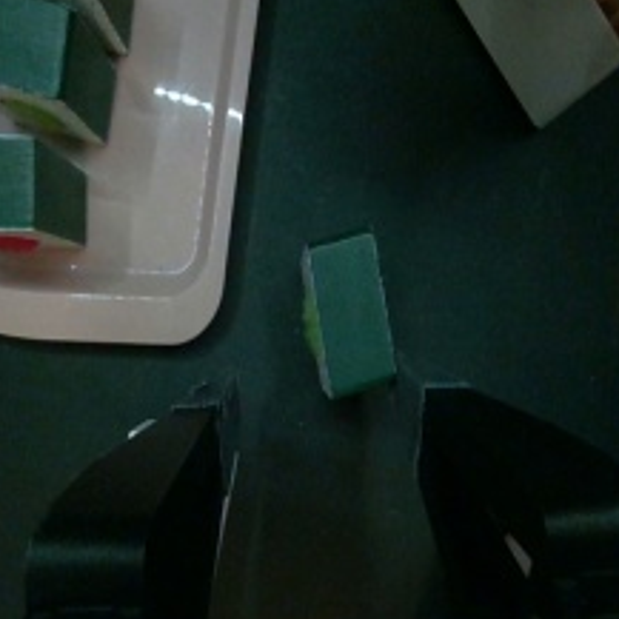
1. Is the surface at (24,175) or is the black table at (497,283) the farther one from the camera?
The farther one is the black table at (497,283).
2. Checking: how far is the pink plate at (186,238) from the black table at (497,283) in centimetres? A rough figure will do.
About 12 centimeters.
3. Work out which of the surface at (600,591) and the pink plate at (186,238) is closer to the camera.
That would be the surface at (600,591).
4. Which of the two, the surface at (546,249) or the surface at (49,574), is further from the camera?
The surface at (546,249) is the more distant one.
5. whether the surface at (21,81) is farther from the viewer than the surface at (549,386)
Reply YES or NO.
NO
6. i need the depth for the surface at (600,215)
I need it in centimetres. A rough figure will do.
Looks like 18 centimeters.
